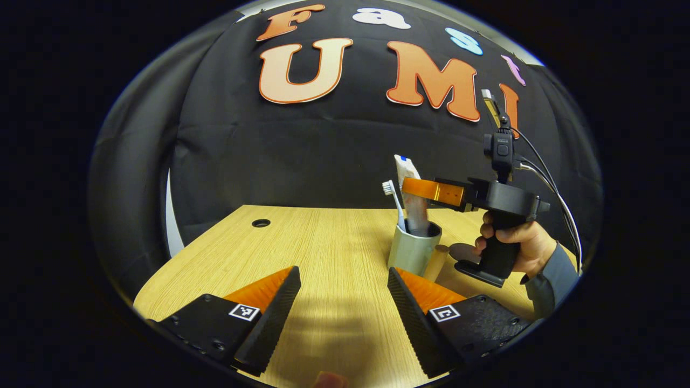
For this image, is the tabletop at pixel (x=312, y=253) less than 6 in away from the camera?
(A) No
(B) Yes
(A)
For this image, is the cup at pixel (x=413, y=252) less than 20 in away from the camera?
(A) Yes
(B) No
(A)
For this image, is the dark round coaster at pixel (x=464, y=251) less than 7.9 in away from the camera?
(A) Yes
(B) No
(B)
For this image, is the toothpaste at pixel (x=412, y=199) less than 6 in away from the camera?
(A) Yes
(B) No
(B)
